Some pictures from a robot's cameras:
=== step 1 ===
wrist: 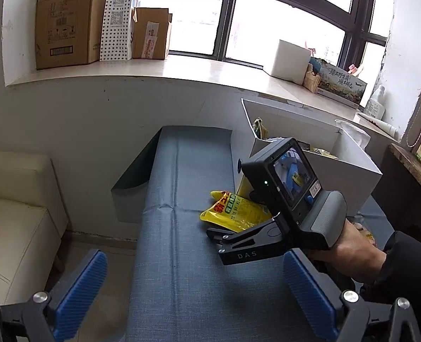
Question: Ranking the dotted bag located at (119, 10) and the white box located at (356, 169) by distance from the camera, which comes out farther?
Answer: My answer is the dotted bag.

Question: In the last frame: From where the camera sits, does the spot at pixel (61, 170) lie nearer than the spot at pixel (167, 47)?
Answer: Yes

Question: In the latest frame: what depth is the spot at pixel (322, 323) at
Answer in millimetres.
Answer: The spot at pixel (322, 323) sits about 62 millimetres away.

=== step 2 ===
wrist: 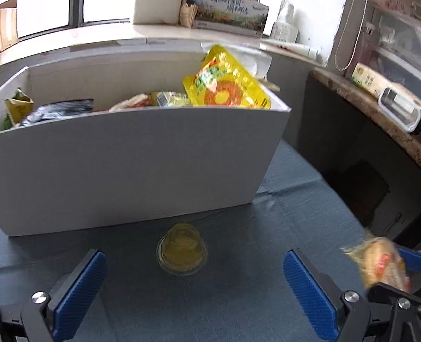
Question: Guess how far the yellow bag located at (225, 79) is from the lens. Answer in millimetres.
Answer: Estimated at 236 millimetres.

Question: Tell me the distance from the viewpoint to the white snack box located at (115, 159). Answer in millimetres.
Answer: Its depth is about 142 millimetres.

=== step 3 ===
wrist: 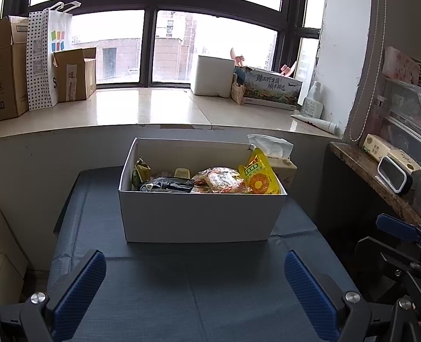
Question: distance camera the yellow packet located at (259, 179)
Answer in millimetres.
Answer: 445 millimetres.

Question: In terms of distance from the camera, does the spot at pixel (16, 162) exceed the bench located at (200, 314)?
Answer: Yes

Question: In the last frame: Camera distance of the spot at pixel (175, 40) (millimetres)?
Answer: The camera is 929 millimetres from the spot at pixel (175, 40).

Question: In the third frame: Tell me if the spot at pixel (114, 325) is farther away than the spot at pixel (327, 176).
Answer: No

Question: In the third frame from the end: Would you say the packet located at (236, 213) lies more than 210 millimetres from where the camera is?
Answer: Yes

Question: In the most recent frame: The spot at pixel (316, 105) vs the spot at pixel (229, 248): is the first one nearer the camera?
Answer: No

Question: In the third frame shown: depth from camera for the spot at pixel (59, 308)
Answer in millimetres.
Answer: 56 millimetres or so.

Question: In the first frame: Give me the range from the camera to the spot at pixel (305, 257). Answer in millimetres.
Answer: That's 98 millimetres.

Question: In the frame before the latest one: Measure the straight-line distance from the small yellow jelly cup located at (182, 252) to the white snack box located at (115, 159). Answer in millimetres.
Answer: Looks like 96 millimetres.

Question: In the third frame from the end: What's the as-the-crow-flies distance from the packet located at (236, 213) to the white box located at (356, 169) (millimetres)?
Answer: Looks like 236 millimetres.

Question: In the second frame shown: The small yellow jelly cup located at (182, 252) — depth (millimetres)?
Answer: It's roughly 177 millimetres from the lens.

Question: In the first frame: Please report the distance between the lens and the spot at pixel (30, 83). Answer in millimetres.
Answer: Roughly 425 millimetres.

